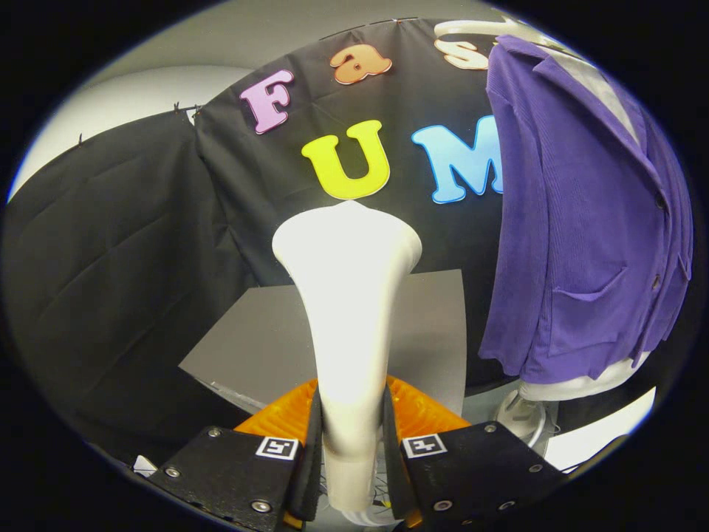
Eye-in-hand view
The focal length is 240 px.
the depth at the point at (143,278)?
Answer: about 66.1 centimeters
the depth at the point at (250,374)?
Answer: about 31.7 centimeters
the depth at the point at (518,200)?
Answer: about 23.0 centimeters
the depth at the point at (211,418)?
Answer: about 75.5 centimeters
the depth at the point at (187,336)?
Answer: about 80.0 centimeters
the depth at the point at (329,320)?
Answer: about 12.0 centimeters
